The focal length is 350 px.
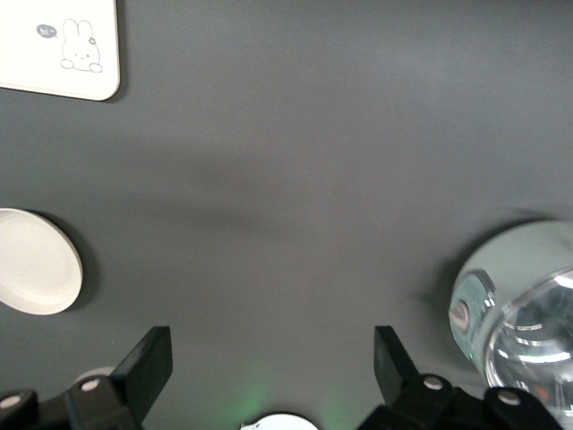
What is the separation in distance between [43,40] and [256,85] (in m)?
0.29

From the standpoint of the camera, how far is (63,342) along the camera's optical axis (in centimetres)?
66.2

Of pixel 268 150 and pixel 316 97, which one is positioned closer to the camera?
pixel 316 97

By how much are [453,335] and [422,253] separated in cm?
13.1

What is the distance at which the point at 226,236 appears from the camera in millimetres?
540

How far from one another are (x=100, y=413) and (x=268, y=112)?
421mm

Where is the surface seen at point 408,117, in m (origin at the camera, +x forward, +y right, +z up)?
(0.448, 0.156, 0.128)

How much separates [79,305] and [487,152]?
2.327 ft

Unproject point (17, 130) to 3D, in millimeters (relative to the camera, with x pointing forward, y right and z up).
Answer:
(515, -408, 129)

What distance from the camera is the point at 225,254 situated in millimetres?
552

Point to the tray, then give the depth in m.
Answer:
[62,49], 0.464 m

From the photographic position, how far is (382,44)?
0.42 meters

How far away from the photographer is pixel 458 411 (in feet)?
0.32

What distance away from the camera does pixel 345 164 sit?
0.48 meters

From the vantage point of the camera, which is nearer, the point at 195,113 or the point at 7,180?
the point at 195,113

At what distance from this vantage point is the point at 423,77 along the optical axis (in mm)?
430

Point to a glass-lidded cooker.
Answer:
[519,305]

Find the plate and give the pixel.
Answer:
(35, 262)

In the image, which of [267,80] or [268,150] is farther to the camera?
[268,150]

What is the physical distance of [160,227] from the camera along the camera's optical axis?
54.8cm
